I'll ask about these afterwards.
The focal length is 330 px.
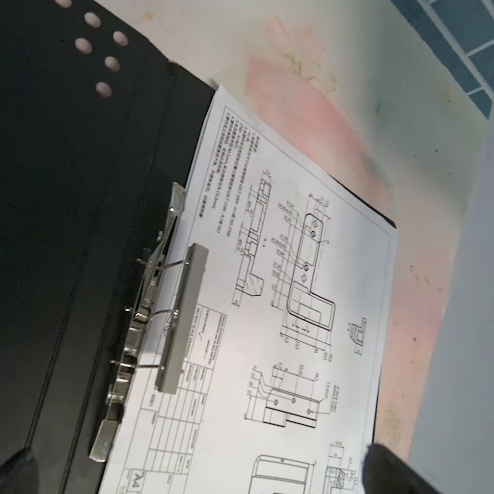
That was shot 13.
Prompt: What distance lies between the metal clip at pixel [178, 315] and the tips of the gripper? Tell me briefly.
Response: My estimate: 75 millimeters.

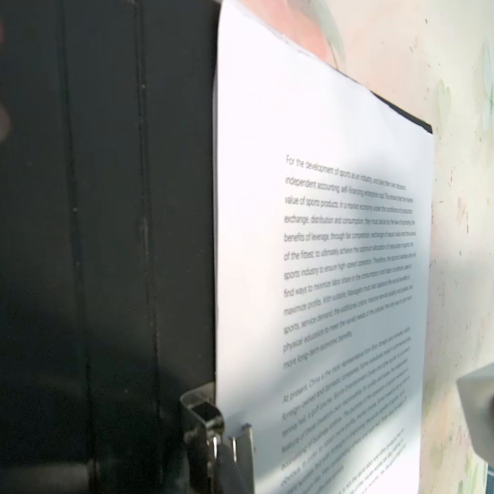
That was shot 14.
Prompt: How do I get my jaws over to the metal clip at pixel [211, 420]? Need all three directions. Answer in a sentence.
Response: Shift 4 millimeters to the right, 17 millimeters up and 2 millimeters back.

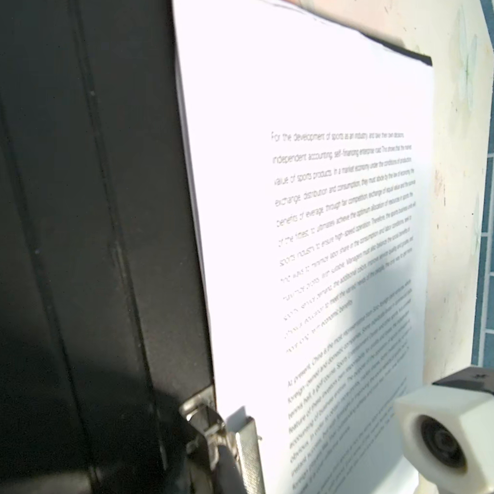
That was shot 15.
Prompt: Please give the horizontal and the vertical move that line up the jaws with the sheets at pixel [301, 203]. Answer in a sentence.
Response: Adjust 43 millimeters to the right and 49 millimeters up.

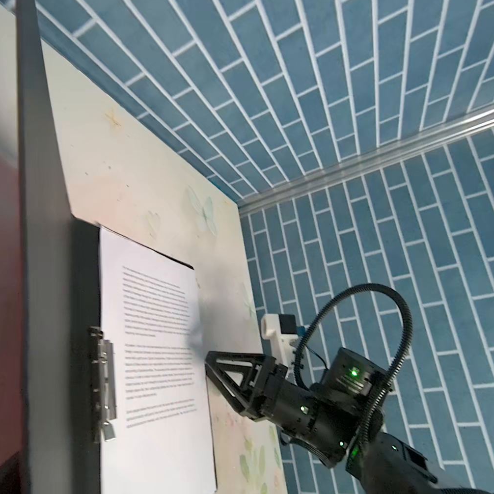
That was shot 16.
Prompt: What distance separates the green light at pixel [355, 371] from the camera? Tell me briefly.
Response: Approximately 385 millimeters.

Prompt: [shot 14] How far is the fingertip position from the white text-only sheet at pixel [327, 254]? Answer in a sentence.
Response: I estimate 93 millimeters.

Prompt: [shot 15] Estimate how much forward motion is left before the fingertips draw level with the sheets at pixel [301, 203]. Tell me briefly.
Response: 67 millimeters ahead.

